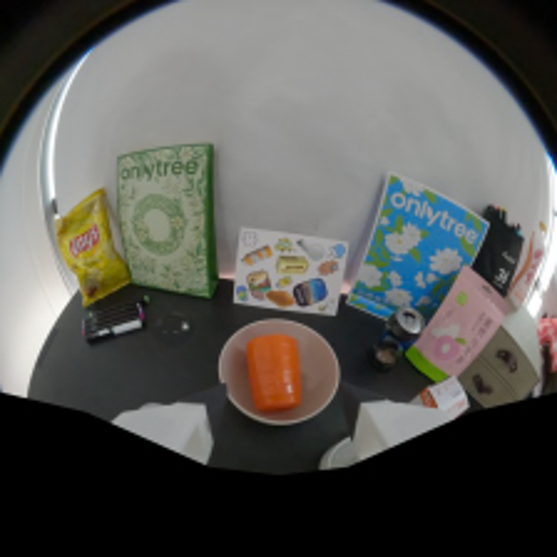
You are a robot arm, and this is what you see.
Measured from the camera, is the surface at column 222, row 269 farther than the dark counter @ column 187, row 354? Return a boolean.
true
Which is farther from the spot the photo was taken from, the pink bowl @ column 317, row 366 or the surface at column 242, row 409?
I'd go with the pink bowl @ column 317, row 366.
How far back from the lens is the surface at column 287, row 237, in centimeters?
Close to 39.0cm.
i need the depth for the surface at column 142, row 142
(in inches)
10.9in, roughly.
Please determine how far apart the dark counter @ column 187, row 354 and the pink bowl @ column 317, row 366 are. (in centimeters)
Roughly 20.8cm in a straight line.
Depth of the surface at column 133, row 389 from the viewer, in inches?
9.8in or so.
